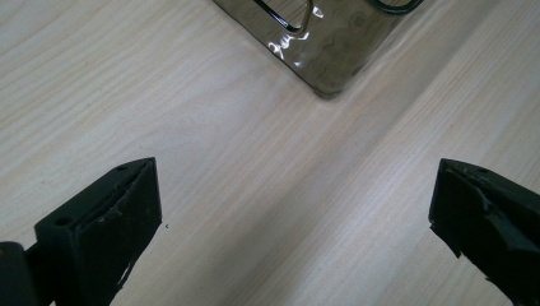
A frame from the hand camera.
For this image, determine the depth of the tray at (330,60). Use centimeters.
roughly 14.0 cm
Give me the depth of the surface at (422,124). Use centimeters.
roughly 17.5 cm
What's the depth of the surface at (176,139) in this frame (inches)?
roughly 6.2 in
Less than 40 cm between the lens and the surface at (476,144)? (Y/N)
Y
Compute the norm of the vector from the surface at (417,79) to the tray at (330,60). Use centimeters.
roughly 8.0 cm
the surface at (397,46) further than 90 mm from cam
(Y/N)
Y
